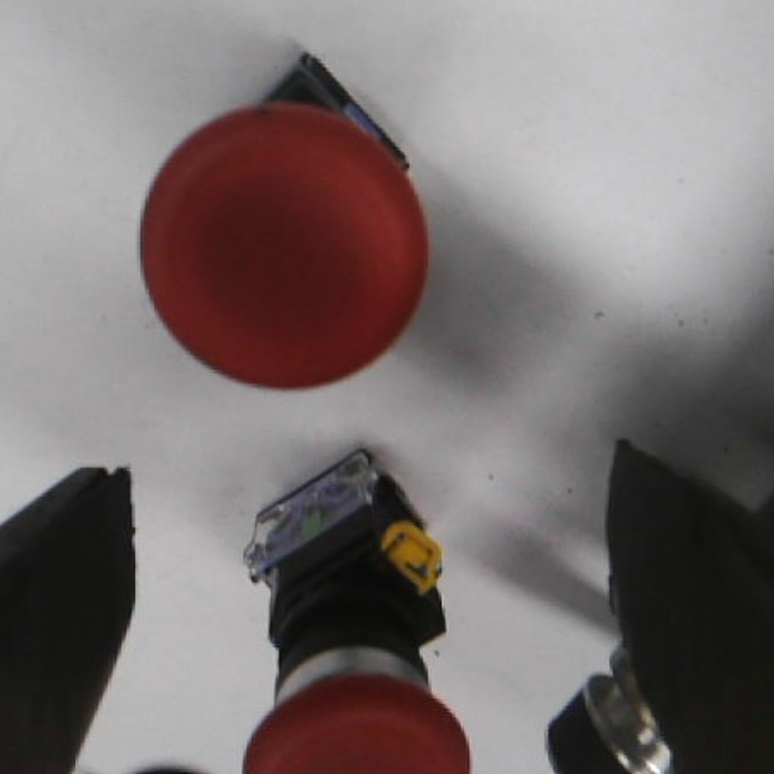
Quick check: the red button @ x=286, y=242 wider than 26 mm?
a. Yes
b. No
a
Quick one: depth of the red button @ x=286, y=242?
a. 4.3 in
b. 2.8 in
a
